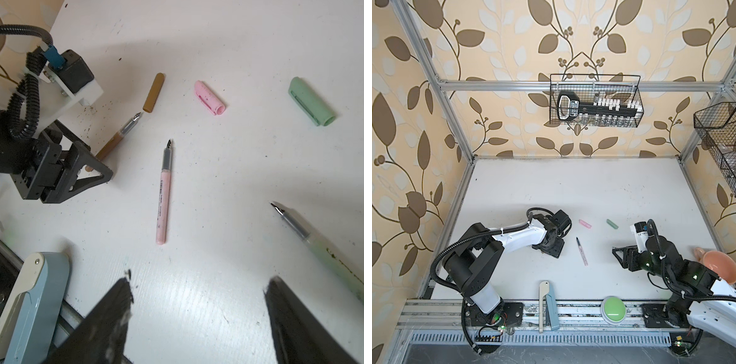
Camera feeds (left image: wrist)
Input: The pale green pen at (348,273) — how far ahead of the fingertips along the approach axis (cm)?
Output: roughly 4.9 cm
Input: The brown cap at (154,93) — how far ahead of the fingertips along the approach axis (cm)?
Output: roughly 27.0 cm
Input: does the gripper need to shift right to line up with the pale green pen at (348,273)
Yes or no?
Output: yes
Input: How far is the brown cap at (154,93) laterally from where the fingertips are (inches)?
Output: 2.5 in to the left
